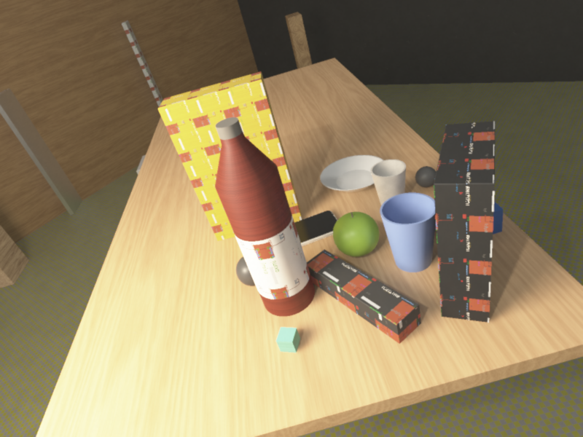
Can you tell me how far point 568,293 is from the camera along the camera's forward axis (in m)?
0.547

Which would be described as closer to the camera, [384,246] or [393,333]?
[393,333]

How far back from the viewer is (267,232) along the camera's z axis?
546 mm

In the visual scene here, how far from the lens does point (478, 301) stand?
0.525 metres

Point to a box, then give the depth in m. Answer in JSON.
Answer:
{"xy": [466, 219], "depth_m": 0.457}

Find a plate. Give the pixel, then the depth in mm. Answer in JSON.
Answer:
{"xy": [350, 173], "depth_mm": 937}

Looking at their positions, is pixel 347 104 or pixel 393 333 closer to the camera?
pixel 393 333

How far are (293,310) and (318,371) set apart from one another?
4.41 inches

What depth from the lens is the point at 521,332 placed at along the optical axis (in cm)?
51.8

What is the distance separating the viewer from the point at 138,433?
0.537 meters

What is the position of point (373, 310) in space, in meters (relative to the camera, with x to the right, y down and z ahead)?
(0.113, 0.127, 0.557)

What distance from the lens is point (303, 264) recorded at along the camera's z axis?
615mm

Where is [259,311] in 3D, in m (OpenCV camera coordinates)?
(-0.052, 0.152, 0.662)

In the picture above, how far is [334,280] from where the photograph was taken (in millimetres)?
620

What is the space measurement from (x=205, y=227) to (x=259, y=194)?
42.8cm

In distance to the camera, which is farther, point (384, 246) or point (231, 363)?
point (384, 246)

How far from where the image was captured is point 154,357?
63.7 centimetres

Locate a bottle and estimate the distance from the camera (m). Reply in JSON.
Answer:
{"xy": [262, 222], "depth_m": 0.536}

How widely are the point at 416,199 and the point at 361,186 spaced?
249mm
